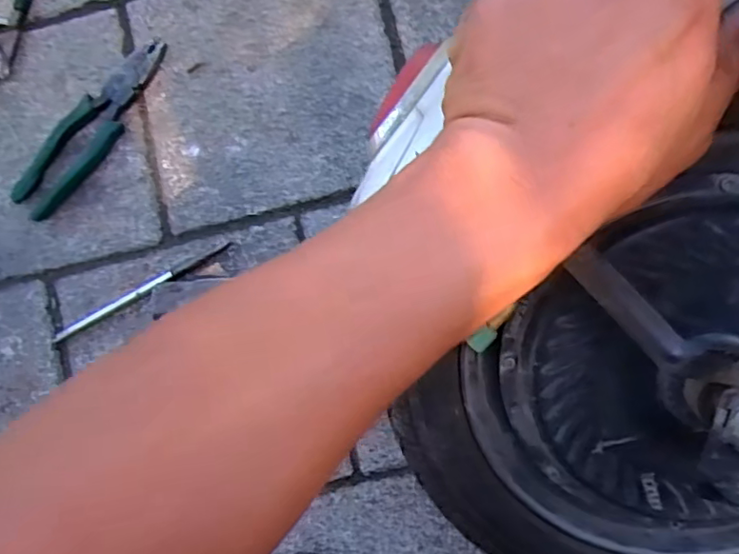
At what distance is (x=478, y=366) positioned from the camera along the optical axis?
1.182ft

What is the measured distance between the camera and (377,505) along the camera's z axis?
51.1 centimetres

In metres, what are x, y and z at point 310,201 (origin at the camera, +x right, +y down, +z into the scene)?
(-0.054, -0.070, 0.529)

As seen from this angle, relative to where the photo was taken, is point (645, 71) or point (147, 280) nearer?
point (645, 71)

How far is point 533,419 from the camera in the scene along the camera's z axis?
346 mm

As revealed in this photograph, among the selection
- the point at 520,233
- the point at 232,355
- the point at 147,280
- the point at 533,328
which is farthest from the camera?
the point at 147,280

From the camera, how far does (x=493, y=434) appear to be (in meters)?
0.37

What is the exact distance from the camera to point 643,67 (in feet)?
0.68

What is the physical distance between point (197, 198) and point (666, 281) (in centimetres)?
40.2

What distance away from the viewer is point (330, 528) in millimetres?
514

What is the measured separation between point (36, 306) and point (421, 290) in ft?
1.57

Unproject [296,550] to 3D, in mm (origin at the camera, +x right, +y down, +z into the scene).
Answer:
(-66, 246, 514)

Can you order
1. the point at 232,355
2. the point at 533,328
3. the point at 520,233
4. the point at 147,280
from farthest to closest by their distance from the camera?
the point at 147,280, the point at 533,328, the point at 520,233, the point at 232,355

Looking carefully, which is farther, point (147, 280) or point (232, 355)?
point (147, 280)

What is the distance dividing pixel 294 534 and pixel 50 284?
0.33 m

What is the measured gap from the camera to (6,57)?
55.4 centimetres

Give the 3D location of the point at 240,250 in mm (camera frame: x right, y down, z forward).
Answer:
(-121, -24, 532)

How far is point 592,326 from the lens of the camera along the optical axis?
0.32 m

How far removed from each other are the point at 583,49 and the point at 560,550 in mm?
313

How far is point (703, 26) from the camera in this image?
0.21 metres

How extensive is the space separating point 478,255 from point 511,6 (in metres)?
0.09

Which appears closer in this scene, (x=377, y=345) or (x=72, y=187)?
(x=377, y=345)

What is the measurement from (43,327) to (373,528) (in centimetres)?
36.0
